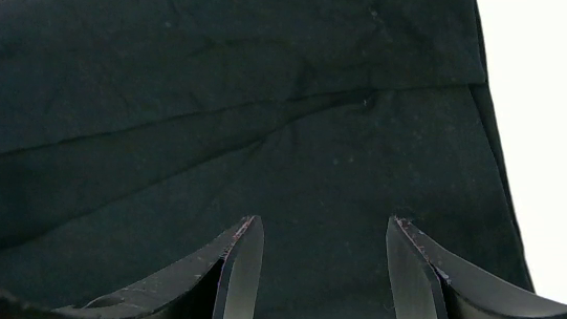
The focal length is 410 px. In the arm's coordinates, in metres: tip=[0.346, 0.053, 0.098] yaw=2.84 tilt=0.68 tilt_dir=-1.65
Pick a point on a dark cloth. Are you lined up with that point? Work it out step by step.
Dark cloth: pixel (280, 69)
Spot straight below the gripper: (353, 173)
Error right in the image: about -0.041 m
Error up in the image: about 0.058 m
Image right, in the arm's axes = (cos(yaw), sin(yaw)) = (cos(2.84), sin(2.84)) = (-0.955, 0.297)
Image up, in the arm's axes = (-sin(yaw), cos(yaw)) = (-0.297, -0.955)
Move = error right * image right + error up * image up = -0.041 * (-0.955, 0.297) + 0.058 * (-0.297, -0.955) = (0.022, -0.068) m
Target = tip + move = (0.346, 0.053) + (0.022, -0.068) = (0.368, -0.015) m
Distance to move = sqrt(0.022^2 + (-0.068)^2) = 0.071 m
Lined up (within 0.02 m)? 0.071 >= 0.02, so no
